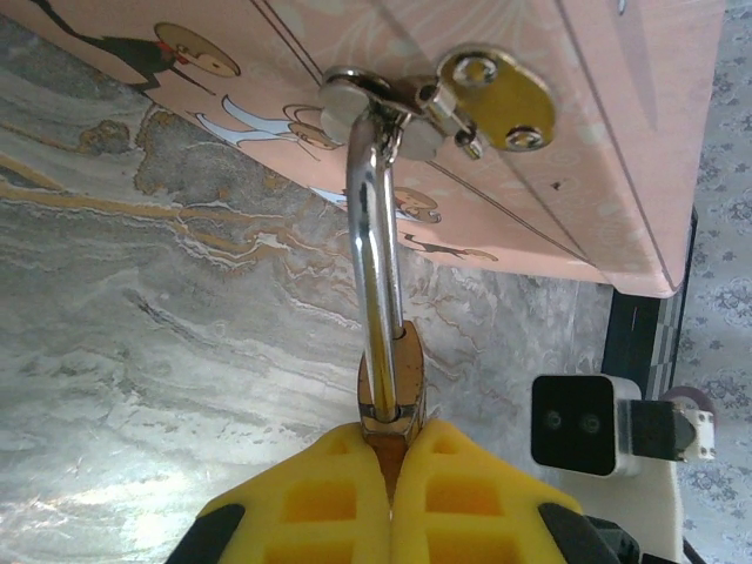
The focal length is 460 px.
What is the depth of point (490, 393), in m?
0.263
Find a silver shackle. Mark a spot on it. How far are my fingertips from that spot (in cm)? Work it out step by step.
Where the fingertips would meet: at (383, 452), depth ≈ 9.3 cm
Silver shackle: at (377, 129), depth ≈ 6.0 cm
Forward = object depth - fingertip depth = 6.0 - 9.3 = -3.3 cm
Right of the fingertips ≈ -0.1 cm
Down from the fingertips ≈ -5.4 cm
Straight-line distance = sqrt(forward^2 + right^2 + down^2) = sqrt((-3.3)^2 + (-0.1)^2 + (-5.4)^2) = 6.3 cm
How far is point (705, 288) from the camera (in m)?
0.555
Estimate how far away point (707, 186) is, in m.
0.570
